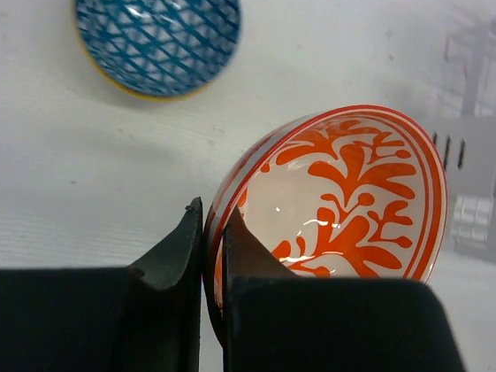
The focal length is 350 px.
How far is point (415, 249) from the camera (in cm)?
16.2
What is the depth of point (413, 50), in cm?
42.6
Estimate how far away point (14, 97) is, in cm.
27.2
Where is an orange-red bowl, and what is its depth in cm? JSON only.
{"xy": [333, 200], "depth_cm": 17.6}
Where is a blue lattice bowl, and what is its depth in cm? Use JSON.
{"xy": [156, 21], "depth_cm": 28.9}
